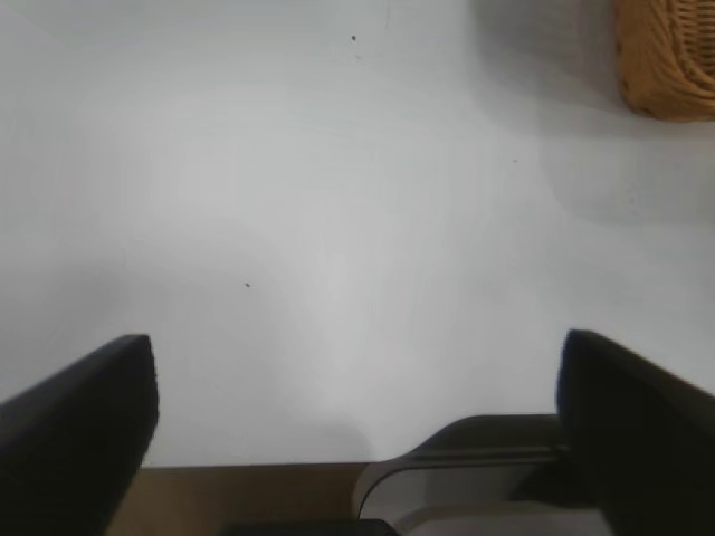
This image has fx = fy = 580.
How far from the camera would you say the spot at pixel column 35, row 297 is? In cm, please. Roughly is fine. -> I'd estimate 32 cm.
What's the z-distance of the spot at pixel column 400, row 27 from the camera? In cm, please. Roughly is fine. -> About 36 cm from the camera.
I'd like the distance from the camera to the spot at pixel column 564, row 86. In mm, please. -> Its depth is about 367 mm.
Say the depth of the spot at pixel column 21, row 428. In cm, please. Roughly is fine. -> That's 8 cm.
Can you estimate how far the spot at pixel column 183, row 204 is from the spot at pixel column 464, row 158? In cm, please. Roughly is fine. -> roughly 17 cm
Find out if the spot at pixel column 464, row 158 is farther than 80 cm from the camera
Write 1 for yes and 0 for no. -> 0
